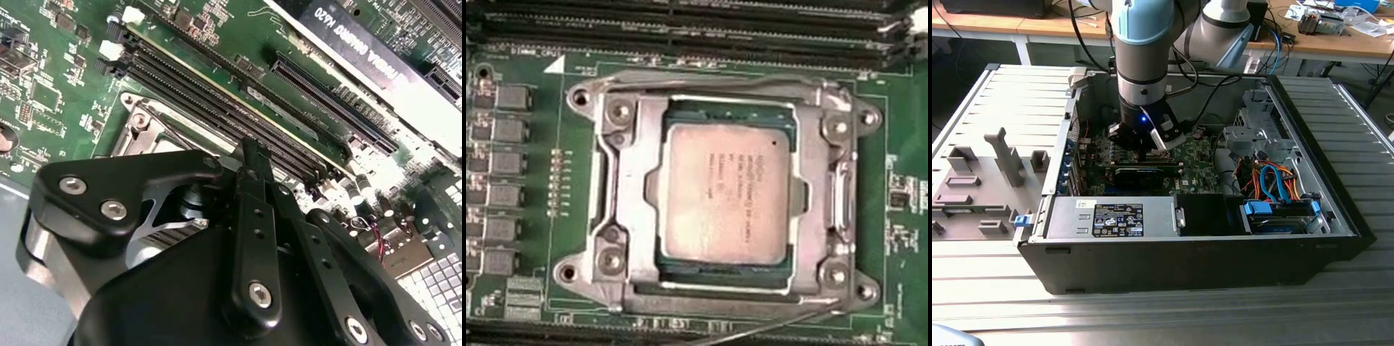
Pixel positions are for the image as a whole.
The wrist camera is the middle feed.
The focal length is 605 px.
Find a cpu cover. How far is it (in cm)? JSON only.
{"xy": [616, 197], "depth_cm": 18.8}
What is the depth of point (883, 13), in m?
0.199
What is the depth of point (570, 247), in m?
0.190
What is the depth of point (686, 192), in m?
0.186
